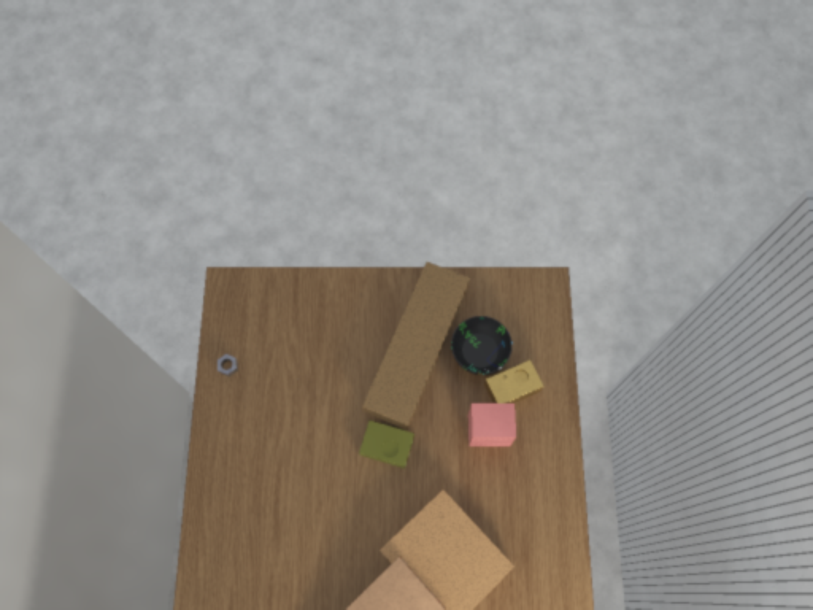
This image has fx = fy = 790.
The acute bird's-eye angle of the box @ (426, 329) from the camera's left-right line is 67 deg.
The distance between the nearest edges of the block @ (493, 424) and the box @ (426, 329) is 0.067 meters.
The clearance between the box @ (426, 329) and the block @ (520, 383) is 0.073 meters.
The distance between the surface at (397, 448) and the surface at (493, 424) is 0.134 meters.
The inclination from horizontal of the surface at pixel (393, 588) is 12 deg.
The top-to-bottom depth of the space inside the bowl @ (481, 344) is 0.027 meters.
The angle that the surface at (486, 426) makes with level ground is 0 deg.
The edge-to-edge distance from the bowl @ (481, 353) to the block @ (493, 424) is 0.049 meters.
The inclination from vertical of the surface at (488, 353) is 88 deg.
